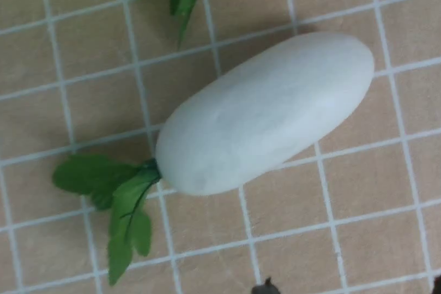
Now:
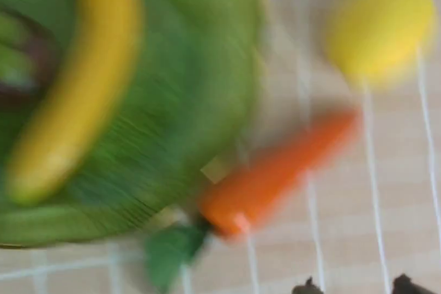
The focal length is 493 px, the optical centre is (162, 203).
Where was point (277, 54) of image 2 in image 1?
out of view
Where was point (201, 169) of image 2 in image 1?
out of view
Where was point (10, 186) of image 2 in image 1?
out of view
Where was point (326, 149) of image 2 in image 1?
out of view
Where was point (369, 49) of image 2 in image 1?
out of view
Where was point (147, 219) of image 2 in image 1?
out of view
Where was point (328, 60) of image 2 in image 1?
out of view
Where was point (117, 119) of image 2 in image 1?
out of view
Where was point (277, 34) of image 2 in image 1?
out of view
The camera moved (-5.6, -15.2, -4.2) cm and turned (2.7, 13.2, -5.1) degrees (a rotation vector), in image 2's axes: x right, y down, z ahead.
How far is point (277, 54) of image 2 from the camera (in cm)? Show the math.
Match in image 1: out of view, so can't triangulate
Depth ≈ 36.8 cm
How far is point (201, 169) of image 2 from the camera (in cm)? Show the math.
Match in image 1: out of view, so can't triangulate
Depth ≈ 31.8 cm
